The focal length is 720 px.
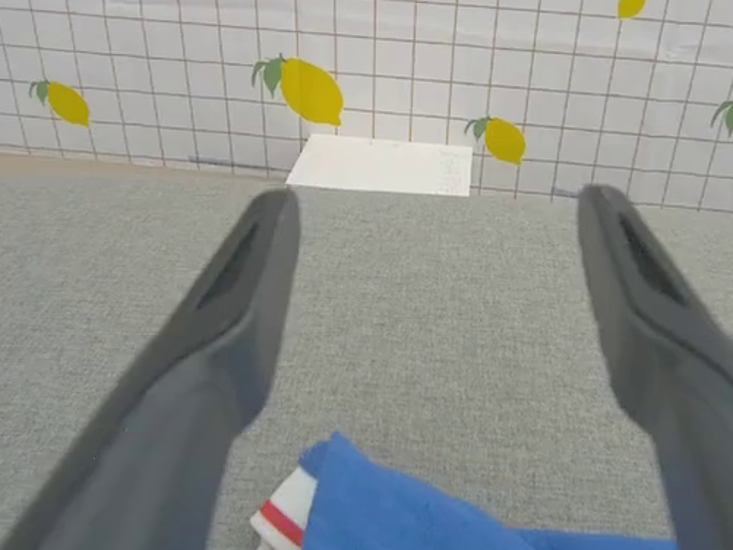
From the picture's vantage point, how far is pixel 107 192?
438mm

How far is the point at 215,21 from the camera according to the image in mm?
881

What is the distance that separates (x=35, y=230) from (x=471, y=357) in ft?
0.817

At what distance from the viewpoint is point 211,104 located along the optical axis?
37.73 inches

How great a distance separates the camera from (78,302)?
0.343 m

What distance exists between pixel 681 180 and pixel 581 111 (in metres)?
0.170

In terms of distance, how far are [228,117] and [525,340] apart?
74.3 centimetres

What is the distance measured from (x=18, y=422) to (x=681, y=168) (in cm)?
84.9

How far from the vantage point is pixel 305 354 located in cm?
30.7

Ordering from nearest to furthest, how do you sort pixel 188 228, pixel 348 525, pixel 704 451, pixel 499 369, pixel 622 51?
pixel 704 451 < pixel 348 525 < pixel 499 369 < pixel 188 228 < pixel 622 51

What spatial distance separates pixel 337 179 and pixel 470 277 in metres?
0.547

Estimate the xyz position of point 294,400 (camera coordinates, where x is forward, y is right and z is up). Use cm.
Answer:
(28.8, -2.7, -4.7)

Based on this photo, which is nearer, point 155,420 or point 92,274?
point 155,420

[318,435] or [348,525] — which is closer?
[348,525]

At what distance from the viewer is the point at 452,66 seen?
870 millimetres

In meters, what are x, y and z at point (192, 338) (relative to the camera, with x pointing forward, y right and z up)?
(0.080, -0.019, -0.007)

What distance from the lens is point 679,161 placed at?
2.958 feet

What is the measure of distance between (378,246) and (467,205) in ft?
0.261

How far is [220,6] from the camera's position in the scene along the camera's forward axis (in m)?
0.867

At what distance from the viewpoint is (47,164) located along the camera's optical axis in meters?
1.061

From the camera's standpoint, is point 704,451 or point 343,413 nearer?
point 704,451

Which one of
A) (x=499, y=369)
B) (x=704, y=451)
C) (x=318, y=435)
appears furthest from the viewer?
(x=499, y=369)

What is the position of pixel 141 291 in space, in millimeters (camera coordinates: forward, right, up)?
(347, -105, -6)
